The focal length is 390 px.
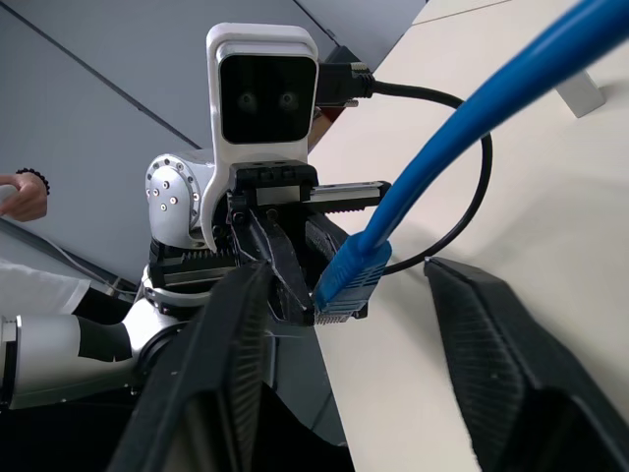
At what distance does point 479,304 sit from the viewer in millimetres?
72

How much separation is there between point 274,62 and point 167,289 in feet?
0.668

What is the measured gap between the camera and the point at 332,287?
0.355ft

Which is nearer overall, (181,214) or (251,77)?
(251,77)

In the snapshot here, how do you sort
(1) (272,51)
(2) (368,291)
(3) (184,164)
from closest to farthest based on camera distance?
(2) (368,291), (1) (272,51), (3) (184,164)

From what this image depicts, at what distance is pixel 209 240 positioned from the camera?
0.684 feet

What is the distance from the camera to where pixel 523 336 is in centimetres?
6.5

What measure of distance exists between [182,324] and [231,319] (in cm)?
26.3

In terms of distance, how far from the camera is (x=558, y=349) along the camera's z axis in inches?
2.56

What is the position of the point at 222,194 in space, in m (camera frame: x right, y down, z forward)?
(-0.042, -0.021, 0.190)

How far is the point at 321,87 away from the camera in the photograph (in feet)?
0.576

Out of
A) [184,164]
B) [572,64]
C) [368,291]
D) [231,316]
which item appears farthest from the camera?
[184,164]

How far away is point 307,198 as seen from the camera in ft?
0.590

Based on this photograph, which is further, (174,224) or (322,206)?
(174,224)

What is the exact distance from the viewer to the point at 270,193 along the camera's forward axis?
174 millimetres

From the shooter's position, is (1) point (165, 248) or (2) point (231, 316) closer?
(2) point (231, 316)

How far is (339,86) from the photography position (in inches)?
7.04

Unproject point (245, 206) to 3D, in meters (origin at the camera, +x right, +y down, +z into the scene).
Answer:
(-0.028, -0.013, 0.172)

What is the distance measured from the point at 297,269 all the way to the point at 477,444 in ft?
0.264

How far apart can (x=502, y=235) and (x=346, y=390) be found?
15.6 cm

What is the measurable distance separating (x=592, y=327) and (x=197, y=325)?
19.5 cm

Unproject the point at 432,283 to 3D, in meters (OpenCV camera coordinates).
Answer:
(0.030, 0.012, 0.096)
